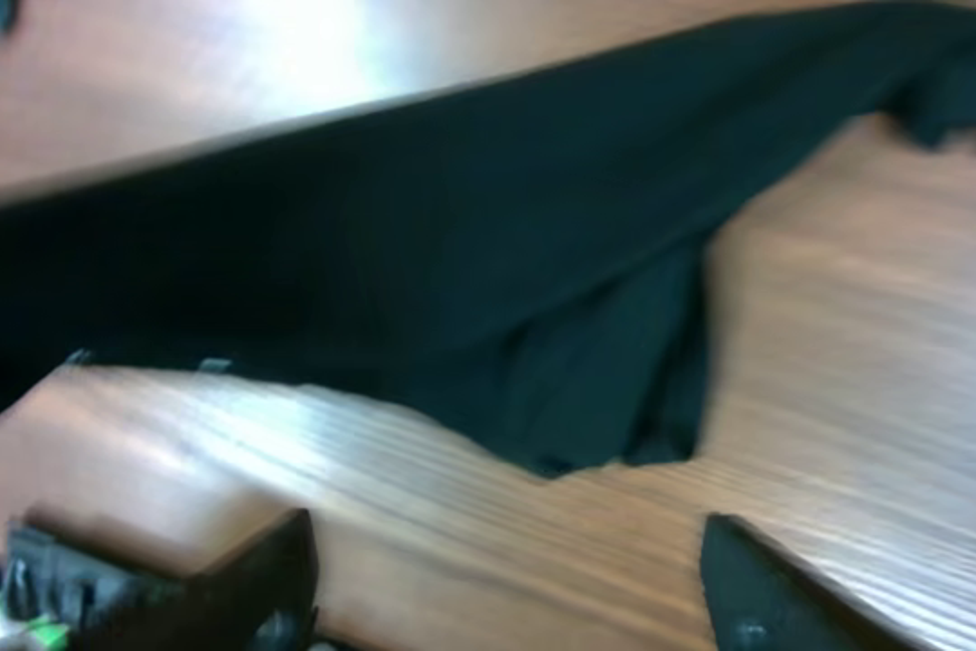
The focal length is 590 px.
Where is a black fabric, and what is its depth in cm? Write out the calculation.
Position in the image: (429, 254)
Endpoints: (451, 95), (549, 475)
Size in the image = √((549 - 451)² + (475 - 95)²) = 392 px
True size ≈ 24.2 cm
Depth = focal length × true size / size in the image = 590 × 24.2 / 392 = 36.4 cm
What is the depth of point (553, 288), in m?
0.351
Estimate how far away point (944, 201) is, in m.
0.310
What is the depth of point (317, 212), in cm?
36.4
